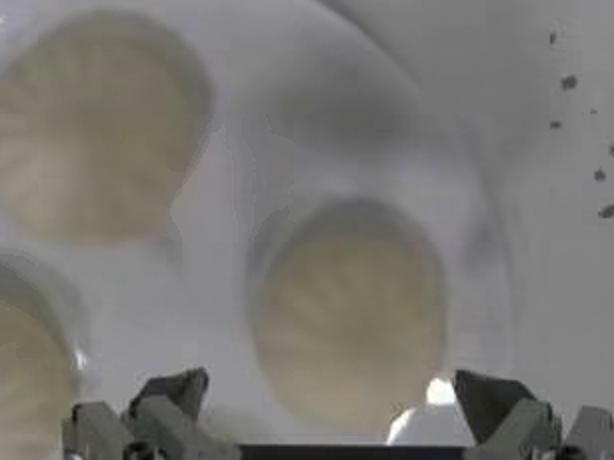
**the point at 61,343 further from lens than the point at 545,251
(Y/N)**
N

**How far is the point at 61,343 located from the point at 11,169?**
2.9 in

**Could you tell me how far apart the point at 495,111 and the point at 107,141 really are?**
6.8 in

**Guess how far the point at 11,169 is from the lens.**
10.1 in

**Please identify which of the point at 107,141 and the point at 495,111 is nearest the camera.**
the point at 107,141

